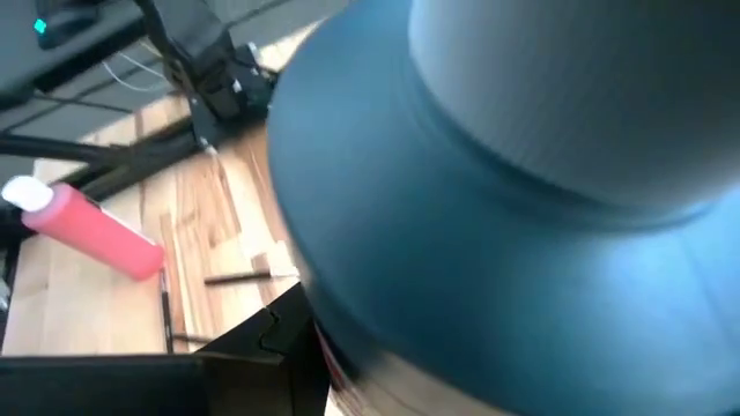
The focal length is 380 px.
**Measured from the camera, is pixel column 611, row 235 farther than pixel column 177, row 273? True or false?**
false

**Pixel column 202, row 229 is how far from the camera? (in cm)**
47.4

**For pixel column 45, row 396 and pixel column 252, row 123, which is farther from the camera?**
pixel column 252, row 123

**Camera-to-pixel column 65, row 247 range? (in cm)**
51.4

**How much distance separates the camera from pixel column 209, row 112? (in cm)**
55.2

